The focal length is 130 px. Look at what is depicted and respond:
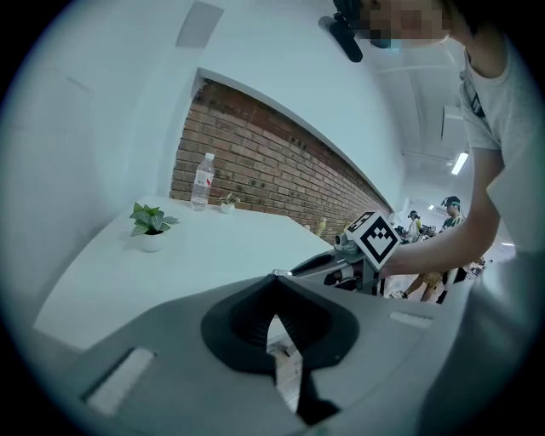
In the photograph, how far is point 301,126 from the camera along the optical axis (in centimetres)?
82.3

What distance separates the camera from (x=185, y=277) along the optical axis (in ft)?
0.61

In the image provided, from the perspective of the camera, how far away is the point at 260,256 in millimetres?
333

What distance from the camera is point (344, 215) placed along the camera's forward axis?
5.484 ft

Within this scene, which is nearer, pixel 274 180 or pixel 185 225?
pixel 185 225

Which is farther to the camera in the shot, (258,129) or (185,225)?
(258,129)

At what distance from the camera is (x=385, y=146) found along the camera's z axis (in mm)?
1521

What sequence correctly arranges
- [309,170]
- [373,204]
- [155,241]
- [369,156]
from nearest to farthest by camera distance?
[155,241] → [309,170] → [369,156] → [373,204]

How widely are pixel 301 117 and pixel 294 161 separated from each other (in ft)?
1.10

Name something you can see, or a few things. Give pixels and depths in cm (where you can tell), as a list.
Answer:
- bare brick wall [255,162]: 81.8 cm
- water bottle [202,182]

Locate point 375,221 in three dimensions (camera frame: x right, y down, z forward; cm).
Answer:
(15.0, 1.0, 16.2)

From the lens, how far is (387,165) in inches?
69.48

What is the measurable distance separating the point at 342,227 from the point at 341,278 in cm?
183.7

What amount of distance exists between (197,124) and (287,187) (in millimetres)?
755

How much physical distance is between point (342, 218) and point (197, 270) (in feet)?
5.99

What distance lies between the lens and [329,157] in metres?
1.14

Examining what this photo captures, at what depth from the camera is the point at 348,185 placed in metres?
1.48

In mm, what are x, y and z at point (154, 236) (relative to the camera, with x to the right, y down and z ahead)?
(-222, 39, 188)
